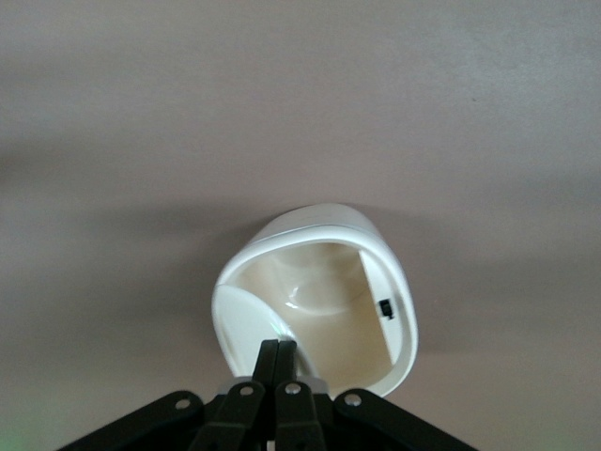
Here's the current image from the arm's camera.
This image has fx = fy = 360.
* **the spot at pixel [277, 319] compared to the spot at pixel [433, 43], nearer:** the spot at pixel [277, 319]
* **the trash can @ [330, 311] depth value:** 34.8 cm
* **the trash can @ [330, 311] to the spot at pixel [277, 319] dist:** 13.7 cm
